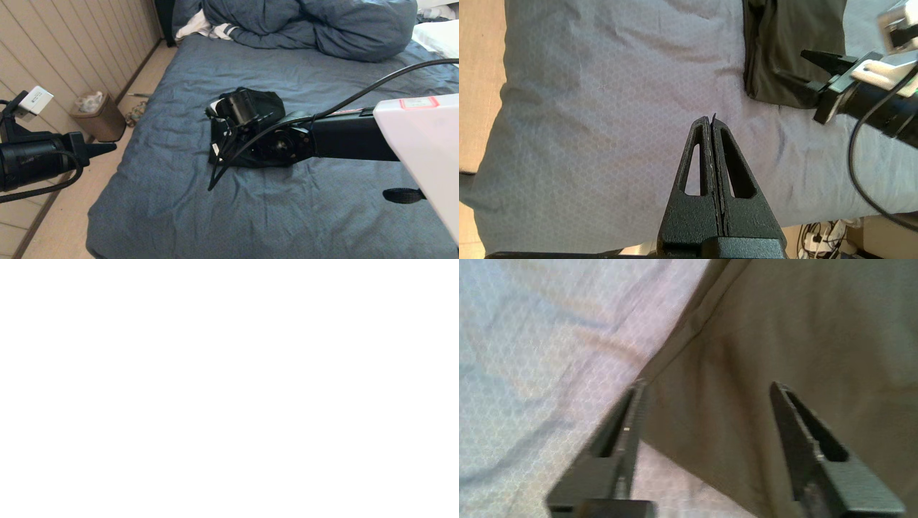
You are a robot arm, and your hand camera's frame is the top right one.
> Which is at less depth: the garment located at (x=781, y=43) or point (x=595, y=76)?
point (x=595, y=76)
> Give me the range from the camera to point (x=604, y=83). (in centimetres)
25.3
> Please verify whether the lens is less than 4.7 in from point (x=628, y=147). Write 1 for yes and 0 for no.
0
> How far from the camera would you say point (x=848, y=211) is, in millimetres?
517
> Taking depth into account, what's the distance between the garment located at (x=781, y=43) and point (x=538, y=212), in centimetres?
40.4
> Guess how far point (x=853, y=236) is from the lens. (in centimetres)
133.2
